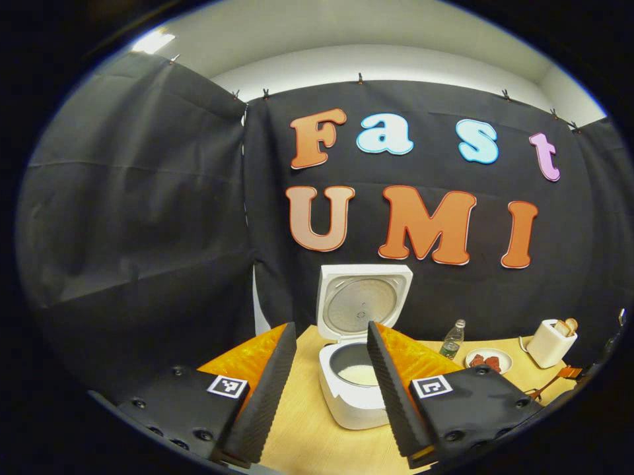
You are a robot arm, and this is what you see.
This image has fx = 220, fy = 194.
How far away does the spot at (195,199) sit from the point where this was shot? -> 745 millimeters
What distance separates the spot at (463,293) from the camera? -> 650 millimeters
If I drew a straight line from the spot at (195,199) to the spot at (473,320), how long would it be? -> 1269 millimeters
Checking: how far is the spot at (194,171) from my camera right now? -> 730 millimeters
I'm wondering how far the spot at (343,123) is from the spot at (194,171). -> 687 millimeters
Checking: how far is the spot at (343,123) from my camera right now? -> 818 millimeters
Camera distance of the spot at (155,296)? -> 540 millimeters
